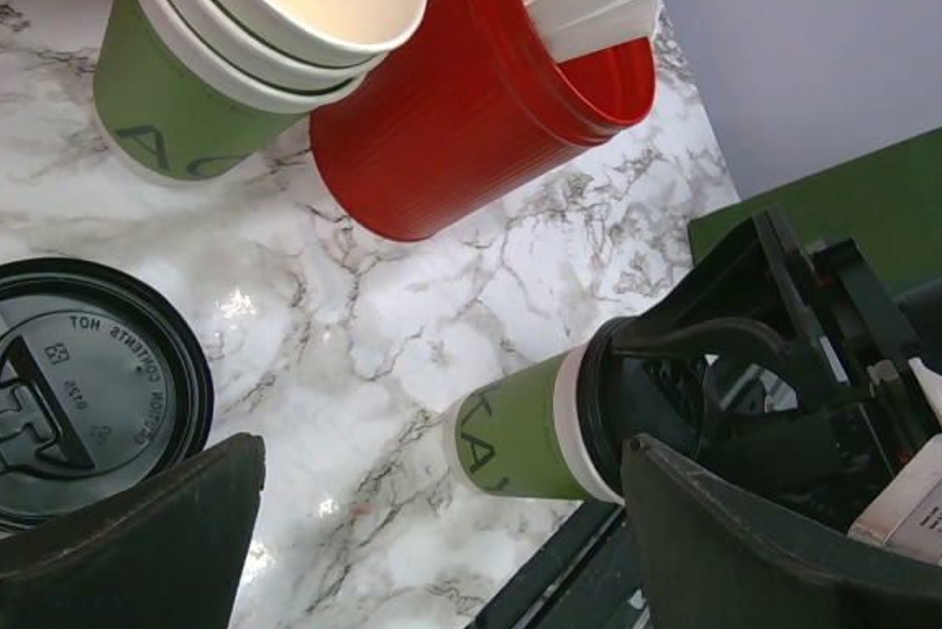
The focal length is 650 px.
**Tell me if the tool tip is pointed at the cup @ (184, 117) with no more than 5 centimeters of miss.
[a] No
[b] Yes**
a

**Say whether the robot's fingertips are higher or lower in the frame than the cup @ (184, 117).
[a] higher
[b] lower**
b

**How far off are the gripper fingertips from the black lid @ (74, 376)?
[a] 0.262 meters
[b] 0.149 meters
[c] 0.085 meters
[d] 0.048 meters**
b

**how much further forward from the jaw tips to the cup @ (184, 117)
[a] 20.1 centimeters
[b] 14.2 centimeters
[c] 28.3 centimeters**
b

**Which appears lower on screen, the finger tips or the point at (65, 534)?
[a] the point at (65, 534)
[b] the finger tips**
a

